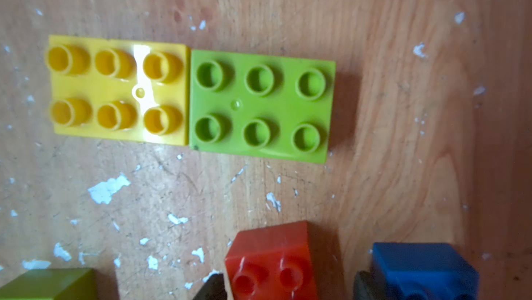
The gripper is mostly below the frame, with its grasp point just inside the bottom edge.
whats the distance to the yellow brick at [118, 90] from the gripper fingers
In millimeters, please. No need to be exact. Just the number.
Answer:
92
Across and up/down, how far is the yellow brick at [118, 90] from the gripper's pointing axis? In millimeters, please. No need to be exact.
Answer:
left by 60 / up by 67
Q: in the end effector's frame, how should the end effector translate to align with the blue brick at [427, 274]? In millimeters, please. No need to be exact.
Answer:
right by 48 / up by 12
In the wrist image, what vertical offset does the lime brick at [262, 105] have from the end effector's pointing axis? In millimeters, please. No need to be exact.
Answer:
up by 63
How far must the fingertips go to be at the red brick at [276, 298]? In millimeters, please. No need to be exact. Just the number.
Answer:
8
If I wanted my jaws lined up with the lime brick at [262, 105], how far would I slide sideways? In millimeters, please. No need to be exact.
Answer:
left by 10
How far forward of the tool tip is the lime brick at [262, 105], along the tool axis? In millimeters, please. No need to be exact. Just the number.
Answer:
17
